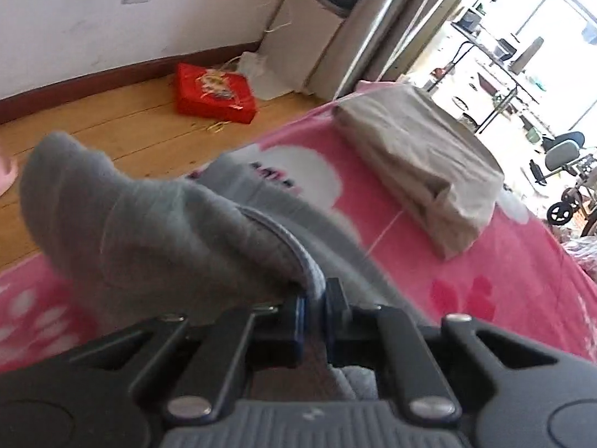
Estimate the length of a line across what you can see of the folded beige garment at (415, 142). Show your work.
Actual size ≈ 24.2 cm
Edge pixels: (370, 87), (485, 227)
Size in pixels = √((485 - 370)² + (227 - 87)²) = 181 px
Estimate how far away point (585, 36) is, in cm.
230.8
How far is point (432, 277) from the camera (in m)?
0.436
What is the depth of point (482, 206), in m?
0.517
